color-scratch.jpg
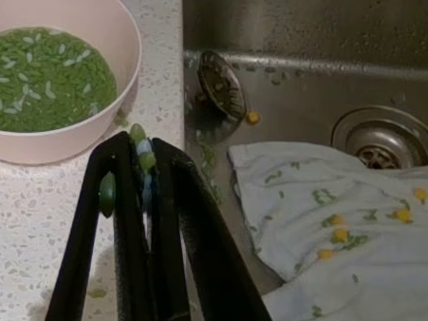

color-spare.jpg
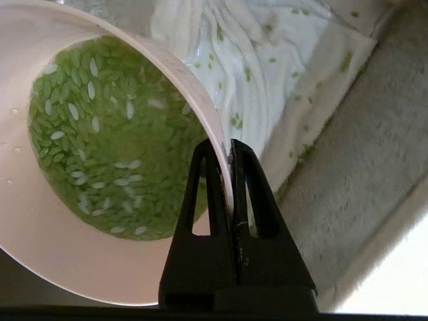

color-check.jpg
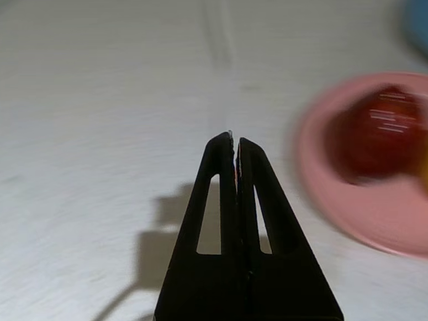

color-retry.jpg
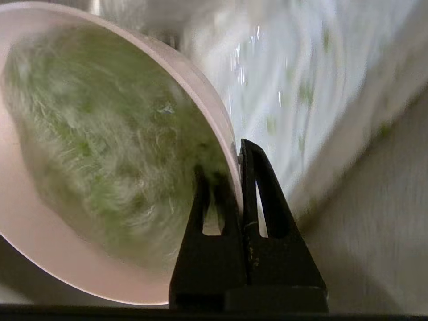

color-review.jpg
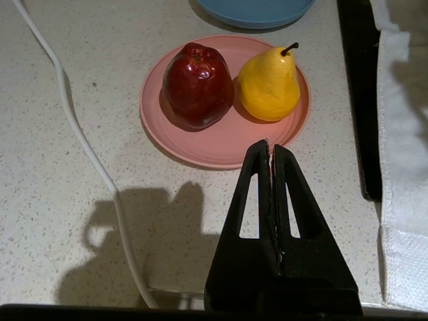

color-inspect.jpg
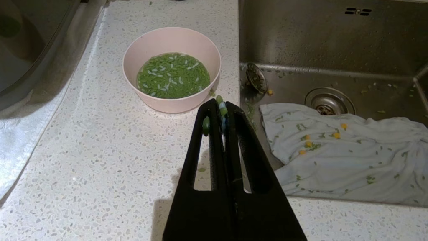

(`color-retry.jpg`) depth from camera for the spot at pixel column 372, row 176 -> approximately 33.7 cm
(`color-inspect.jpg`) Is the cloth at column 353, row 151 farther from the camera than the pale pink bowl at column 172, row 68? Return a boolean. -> true
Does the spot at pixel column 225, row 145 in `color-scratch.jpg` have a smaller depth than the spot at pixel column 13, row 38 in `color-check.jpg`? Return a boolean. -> false
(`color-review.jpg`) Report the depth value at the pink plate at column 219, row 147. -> approximately 32.6 cm
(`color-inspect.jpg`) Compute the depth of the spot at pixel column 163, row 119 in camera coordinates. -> approximately 34.0 cm
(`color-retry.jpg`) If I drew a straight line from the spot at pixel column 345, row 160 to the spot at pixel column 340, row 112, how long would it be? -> approximately 6.2 cm
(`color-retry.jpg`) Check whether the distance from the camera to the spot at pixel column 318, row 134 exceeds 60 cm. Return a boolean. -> false
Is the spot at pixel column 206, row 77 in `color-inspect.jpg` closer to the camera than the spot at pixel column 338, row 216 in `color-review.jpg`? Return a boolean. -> false
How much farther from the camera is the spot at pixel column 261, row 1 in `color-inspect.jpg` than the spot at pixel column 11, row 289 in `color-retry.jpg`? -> 23.1 cm
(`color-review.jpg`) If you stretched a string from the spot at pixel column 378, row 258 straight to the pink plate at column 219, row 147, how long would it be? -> approximately 19.5 cm
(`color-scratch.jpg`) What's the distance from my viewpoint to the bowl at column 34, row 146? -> approximately 30.3 cm
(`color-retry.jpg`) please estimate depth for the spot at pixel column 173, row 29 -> approximately 35.8 cm
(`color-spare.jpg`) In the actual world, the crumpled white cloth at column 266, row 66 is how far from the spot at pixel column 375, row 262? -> approximately 26.1 cm
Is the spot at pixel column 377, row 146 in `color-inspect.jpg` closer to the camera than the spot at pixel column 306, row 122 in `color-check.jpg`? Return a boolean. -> false
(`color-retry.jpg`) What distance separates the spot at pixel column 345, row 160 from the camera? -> approximately 36.5 cm
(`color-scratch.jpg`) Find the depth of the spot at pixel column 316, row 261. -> approximately 56.7 cm
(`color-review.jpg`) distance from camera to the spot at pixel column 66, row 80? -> approximately 38.5 cm
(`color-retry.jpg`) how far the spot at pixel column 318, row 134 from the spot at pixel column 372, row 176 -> approximately 7.8 cm
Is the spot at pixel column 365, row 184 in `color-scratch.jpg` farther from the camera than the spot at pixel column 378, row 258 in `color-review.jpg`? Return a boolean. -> true
